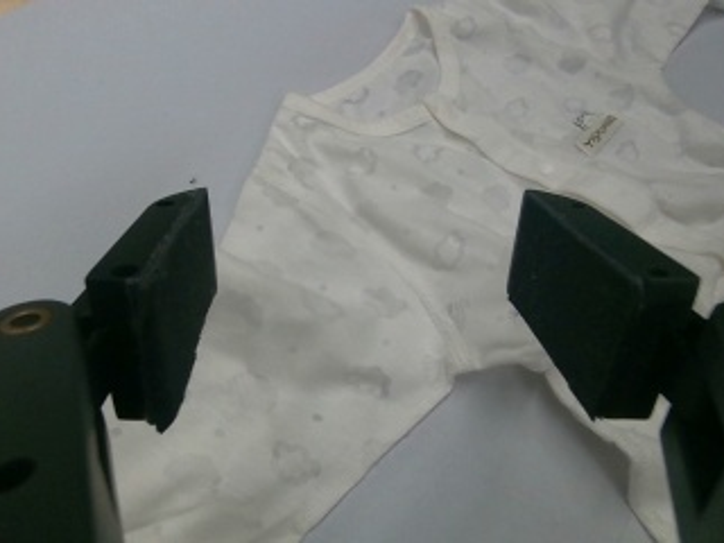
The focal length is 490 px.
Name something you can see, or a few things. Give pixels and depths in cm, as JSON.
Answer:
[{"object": "cream printed baby bodysuit", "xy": [397, 261], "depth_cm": 22.9}]

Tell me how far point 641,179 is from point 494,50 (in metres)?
0.116

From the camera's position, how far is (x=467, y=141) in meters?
0.269

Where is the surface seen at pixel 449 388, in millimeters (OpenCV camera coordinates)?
(36, 48, 206)

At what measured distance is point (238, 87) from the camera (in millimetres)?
267

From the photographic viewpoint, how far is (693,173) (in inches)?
11.34

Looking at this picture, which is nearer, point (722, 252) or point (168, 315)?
point (168, 315)

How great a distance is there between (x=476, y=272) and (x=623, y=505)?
109mm

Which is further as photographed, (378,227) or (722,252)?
(722,252)

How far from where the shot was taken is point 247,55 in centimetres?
28.0

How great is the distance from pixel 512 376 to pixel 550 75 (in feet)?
0.649

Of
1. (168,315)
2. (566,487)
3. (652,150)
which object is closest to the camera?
(168,315)

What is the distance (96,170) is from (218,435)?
14.0 cm

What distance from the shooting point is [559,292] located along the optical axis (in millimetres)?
98

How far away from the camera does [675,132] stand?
0.992 ft

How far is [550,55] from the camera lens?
0.317 metres

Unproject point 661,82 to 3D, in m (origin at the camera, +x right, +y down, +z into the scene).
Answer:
(0.191, -0.121, 0.324)

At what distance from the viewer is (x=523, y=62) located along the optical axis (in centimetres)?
30.9
